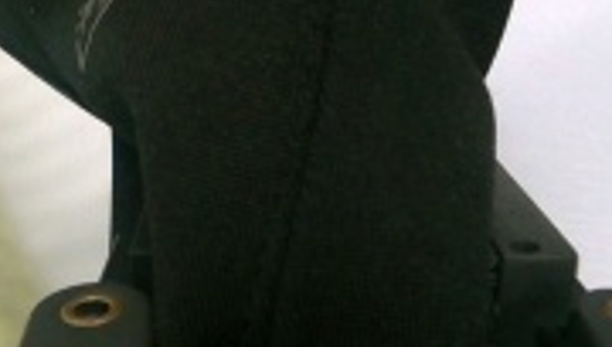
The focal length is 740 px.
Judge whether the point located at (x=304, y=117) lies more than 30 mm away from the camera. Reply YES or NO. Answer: YES
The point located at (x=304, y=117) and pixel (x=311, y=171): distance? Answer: 6 mm
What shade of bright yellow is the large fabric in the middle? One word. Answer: Black
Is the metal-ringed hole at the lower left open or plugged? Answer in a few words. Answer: It looks open.
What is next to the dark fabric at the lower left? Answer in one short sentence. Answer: A dark rounded part with a metal-rimmed hole is next to the fabric.
